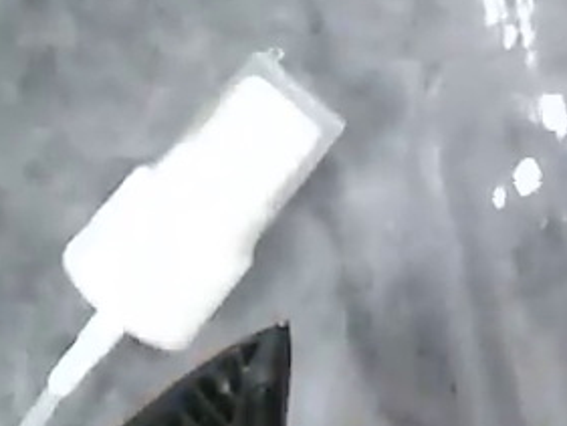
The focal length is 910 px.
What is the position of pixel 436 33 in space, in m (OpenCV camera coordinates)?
(0.024, -0.029, 0.143)

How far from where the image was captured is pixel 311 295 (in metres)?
0.152

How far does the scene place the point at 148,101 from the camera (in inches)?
5.77

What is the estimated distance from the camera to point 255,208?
14.2 cm

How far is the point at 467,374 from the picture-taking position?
15.4 centimetres

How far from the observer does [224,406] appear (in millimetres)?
119

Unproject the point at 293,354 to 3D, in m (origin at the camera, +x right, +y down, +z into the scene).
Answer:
(0.002, 0.024, 0.154)

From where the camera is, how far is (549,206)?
0.148 meters

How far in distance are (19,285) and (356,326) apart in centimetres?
5.4

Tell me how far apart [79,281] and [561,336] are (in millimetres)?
80

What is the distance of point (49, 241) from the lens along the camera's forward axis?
151mm

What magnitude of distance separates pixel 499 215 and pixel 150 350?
6.2 cm

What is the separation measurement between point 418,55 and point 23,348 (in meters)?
0.080

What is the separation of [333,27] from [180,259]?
43 millimetres

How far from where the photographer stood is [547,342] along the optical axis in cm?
15.3

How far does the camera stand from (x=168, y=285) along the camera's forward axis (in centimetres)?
14.2

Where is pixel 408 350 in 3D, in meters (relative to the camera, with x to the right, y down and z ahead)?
(0.021, 0.023, 0.153)

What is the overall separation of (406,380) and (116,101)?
6.6 cm
